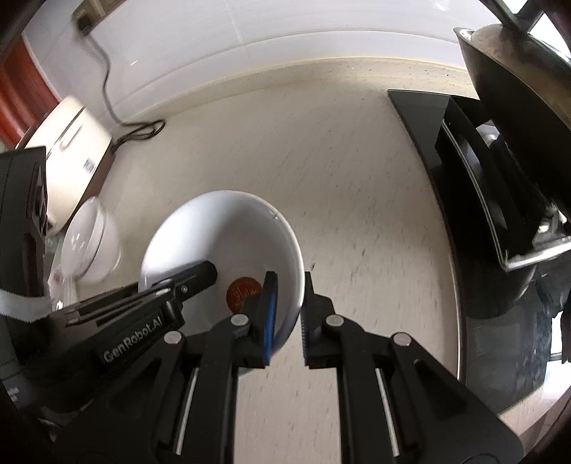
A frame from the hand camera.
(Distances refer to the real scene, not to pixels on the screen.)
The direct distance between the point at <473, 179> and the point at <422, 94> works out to 7 inches.
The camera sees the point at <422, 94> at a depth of 10 inches.
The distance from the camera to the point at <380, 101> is 10 inches.
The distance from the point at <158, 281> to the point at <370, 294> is 6 inches.
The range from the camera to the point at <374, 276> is 6 inches.
